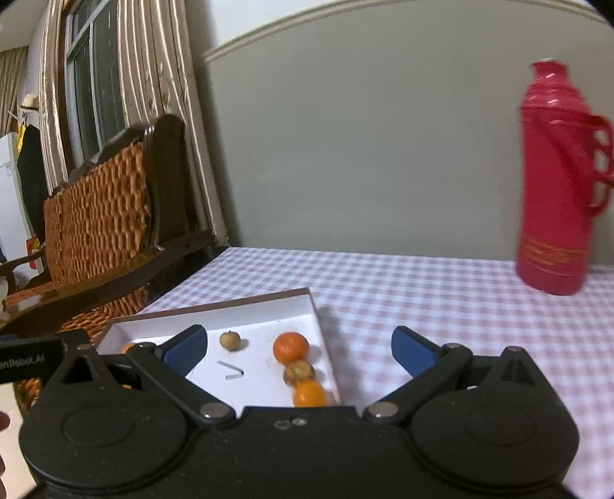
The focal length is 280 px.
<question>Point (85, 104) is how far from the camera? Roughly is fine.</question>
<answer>Roughly 52 inches</answer>
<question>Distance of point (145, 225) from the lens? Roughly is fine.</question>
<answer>Roughly 26 inches</answer>
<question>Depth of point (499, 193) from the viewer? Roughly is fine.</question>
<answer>Roughly 17 inches</answer>
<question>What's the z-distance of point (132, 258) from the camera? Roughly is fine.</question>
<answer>Roughly 23 inches</answer>
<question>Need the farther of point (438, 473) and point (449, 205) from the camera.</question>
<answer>Point (449, 205)</answer>
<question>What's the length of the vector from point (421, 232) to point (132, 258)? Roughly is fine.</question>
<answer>Roughly 26 inches</answer>
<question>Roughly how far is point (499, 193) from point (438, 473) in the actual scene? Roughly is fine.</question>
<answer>Roughly 22 inches</answer>
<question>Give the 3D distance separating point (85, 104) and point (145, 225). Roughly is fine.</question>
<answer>Roughly 64 inches</answer>
